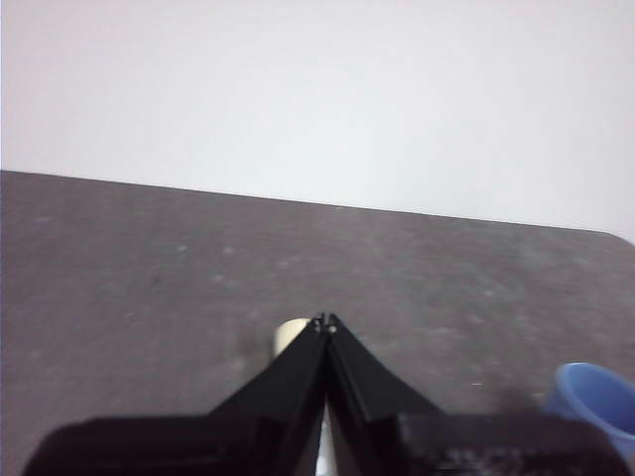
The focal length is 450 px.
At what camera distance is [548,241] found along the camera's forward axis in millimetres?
955

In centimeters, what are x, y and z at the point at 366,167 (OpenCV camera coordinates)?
(7.7, -13.4, 83.9)

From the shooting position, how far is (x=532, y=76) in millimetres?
818

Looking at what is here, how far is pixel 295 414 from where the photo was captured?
0.081 metres

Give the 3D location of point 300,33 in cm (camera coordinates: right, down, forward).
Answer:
(-3.8, -31.3, 68.8)

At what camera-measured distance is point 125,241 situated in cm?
60.1

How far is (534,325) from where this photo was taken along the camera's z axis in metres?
0.658

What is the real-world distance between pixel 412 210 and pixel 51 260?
0.638 metres

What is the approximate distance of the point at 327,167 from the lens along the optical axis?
821 millimetres

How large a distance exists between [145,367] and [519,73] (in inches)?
30.10

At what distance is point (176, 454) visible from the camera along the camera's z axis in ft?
0.170

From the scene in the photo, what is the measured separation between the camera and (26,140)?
677mm

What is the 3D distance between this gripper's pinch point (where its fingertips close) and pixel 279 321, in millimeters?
411

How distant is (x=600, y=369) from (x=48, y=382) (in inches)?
19.43

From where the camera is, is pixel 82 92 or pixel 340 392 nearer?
pixel 340 392

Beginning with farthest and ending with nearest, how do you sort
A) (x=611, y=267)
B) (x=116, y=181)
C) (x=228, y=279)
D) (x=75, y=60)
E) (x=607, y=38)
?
(x=611, y=267)
(x=607, y=38)
(x=116, y=181)
(x=75, y=60)
(x=228, y=279)

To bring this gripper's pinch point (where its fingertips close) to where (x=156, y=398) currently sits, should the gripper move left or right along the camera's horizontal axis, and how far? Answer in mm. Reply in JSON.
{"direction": "left", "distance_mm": 151}

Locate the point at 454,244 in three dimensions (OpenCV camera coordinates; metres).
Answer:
(0.242, 0.010, 0.840)

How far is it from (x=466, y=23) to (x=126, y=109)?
557mm

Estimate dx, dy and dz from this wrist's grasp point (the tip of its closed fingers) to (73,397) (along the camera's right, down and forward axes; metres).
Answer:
(-0.214, 0.108, 0.253)

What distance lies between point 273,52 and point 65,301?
45.7 centimetres

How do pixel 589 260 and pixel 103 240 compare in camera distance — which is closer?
pixel 103 240

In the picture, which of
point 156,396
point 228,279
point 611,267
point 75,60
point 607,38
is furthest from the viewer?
point 611,267

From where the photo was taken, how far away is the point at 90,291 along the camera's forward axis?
19.79 inches

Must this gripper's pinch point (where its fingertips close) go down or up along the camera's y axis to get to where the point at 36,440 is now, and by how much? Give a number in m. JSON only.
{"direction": "down", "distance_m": 0.128}

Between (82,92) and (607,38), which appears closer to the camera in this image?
(82,92)

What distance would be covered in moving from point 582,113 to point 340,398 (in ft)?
3.192
